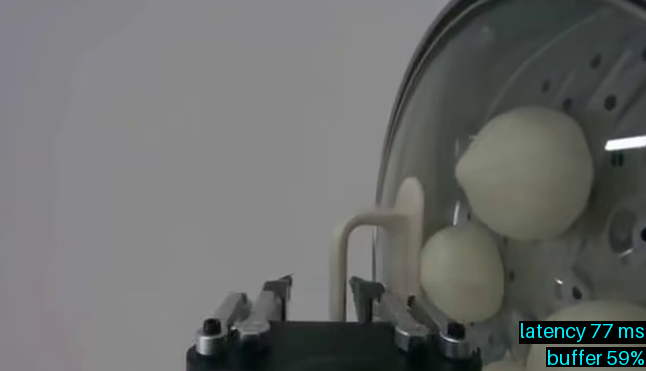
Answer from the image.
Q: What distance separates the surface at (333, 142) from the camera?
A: 533 millimetres
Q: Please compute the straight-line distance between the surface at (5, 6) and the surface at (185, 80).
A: 244 millimetres
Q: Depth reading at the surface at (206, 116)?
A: 509 millimetres
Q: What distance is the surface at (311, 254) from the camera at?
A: 532 millimetres
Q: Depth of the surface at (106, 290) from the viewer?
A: 501 millimetres
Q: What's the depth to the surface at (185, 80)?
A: 499 millimetres
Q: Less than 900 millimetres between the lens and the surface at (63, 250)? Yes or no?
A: Yes
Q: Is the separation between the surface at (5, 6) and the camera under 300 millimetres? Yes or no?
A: No
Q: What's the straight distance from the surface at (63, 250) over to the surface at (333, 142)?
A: 402 millimetres
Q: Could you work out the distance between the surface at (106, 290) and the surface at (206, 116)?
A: 281 millimetres
